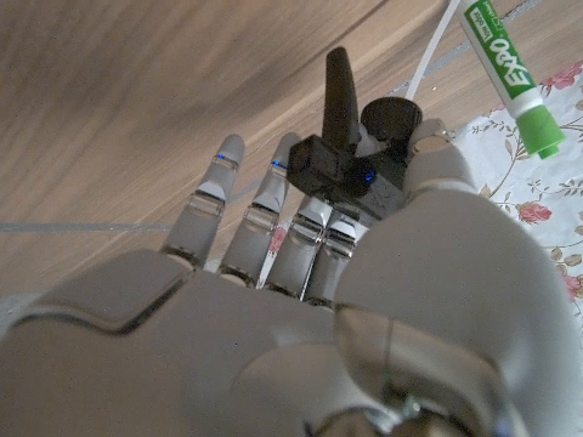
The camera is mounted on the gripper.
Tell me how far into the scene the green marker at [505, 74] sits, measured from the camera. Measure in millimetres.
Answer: 165 millimeters
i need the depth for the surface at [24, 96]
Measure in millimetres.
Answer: 142 millimeters
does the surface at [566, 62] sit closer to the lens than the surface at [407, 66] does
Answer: no
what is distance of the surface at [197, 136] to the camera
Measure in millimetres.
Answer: 222 millimeters
